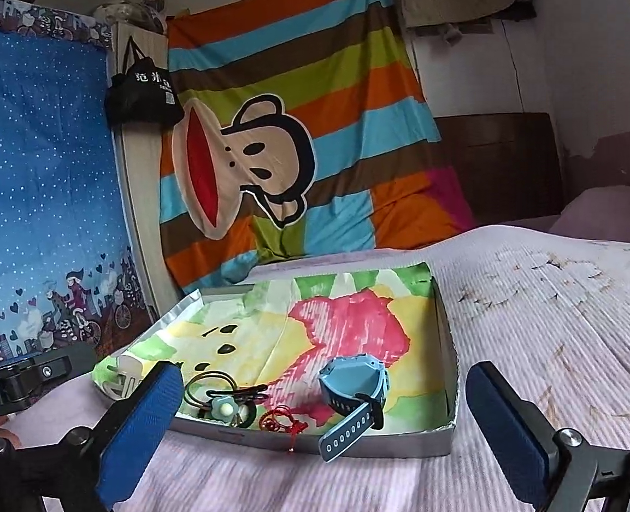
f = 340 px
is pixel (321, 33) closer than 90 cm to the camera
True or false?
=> False
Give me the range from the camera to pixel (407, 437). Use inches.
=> 7.5
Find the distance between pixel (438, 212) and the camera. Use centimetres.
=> 123.5
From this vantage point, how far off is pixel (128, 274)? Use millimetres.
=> 1170
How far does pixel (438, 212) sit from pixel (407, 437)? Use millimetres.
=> 1160
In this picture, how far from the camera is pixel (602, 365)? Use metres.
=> 0.180
